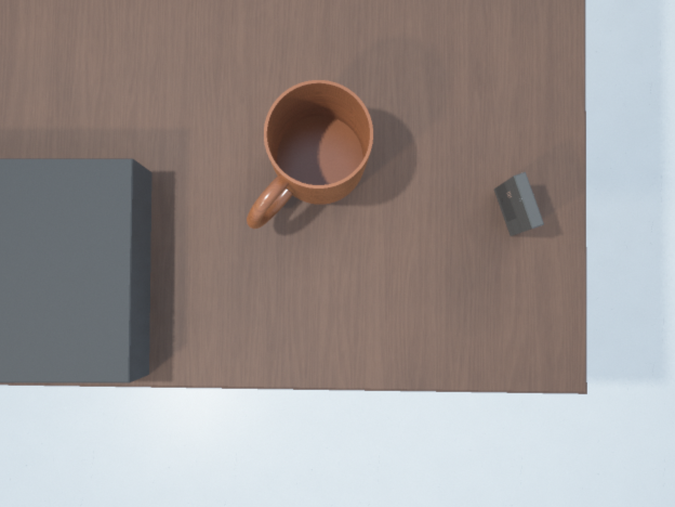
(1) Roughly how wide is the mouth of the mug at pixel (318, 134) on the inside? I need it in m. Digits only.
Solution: 0.07
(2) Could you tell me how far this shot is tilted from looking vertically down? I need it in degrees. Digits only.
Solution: 4
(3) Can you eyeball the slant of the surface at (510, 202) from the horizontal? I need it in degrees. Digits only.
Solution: 90
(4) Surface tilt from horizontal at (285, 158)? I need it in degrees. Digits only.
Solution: 0
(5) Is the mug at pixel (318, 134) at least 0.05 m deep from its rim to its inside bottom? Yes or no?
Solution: yes
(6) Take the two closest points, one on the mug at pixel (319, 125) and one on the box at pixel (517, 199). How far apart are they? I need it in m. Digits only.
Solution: 0.10
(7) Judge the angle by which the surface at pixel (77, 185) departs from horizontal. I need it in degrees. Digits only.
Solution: 0
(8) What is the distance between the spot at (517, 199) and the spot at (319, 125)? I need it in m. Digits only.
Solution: 0.16
